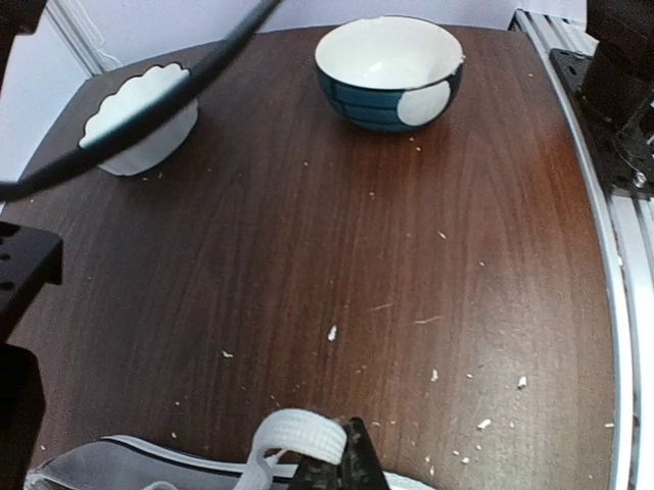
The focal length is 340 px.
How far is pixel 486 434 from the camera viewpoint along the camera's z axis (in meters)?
0.161

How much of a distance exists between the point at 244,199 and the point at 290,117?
92 millimetres

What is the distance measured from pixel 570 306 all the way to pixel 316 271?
16.8cm

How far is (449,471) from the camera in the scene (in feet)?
0.510

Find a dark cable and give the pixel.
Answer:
(153, 102)

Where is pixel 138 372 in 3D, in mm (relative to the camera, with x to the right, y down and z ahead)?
(-140, 83, 207)

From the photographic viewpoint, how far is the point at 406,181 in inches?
9.50

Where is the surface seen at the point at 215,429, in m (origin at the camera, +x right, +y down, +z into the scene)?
(-0.074, 0.107, 0.184)

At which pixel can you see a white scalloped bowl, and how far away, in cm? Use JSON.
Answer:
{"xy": [156, 146], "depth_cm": 27.3}

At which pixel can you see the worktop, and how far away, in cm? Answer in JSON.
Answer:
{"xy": [337, 235], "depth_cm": 23.0}

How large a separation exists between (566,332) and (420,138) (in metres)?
0.179

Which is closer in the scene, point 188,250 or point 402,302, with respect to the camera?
point 402,302

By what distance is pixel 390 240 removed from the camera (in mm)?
223

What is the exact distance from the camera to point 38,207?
317 mm

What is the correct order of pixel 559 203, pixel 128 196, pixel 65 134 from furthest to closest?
pixel 65 134
pixel 128 196
pixel 559 203

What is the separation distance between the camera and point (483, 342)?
0.184 m

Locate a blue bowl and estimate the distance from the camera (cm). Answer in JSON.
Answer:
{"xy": [358, 107], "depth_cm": 22.0}

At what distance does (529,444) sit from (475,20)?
0.494m

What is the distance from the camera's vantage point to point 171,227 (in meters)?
0.258

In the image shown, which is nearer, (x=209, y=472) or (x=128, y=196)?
(x=209, y=472)

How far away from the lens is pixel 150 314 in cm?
22.6
